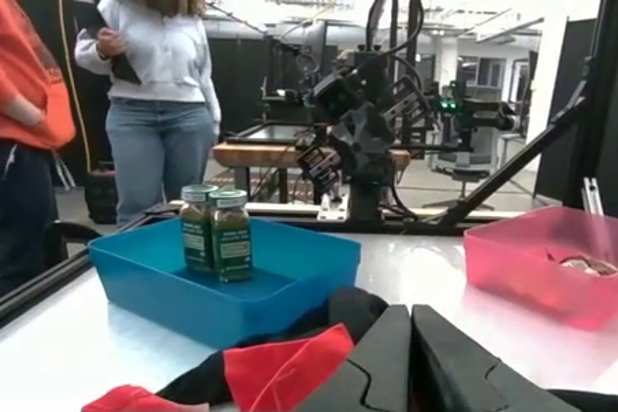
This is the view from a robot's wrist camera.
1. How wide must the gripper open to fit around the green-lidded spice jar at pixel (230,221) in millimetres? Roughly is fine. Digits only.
43
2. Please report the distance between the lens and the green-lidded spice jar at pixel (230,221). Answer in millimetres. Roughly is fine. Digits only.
531
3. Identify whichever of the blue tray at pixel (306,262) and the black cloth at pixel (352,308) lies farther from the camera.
blue tray
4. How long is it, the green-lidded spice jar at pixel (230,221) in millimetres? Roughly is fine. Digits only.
114
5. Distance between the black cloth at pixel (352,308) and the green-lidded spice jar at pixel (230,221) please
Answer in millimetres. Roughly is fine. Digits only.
251
